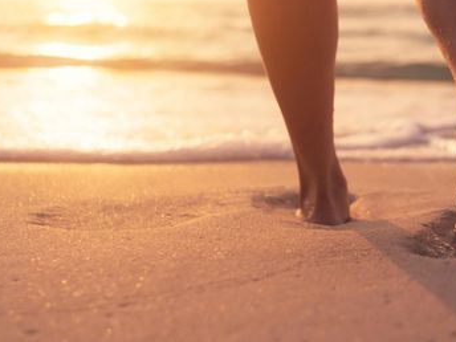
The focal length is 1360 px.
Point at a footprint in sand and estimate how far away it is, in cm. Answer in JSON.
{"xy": [118, 214], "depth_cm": 197.1}
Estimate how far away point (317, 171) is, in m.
1.895
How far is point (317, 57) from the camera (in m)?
1.829
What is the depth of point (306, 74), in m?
1.827
